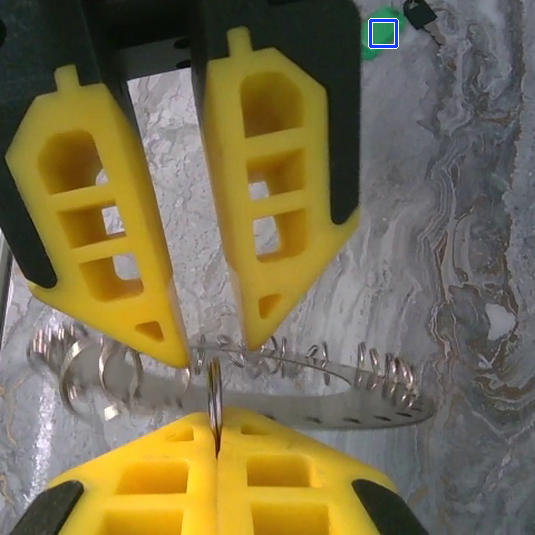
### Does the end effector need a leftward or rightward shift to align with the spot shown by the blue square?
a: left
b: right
b

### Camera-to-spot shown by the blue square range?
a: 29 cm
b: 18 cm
a

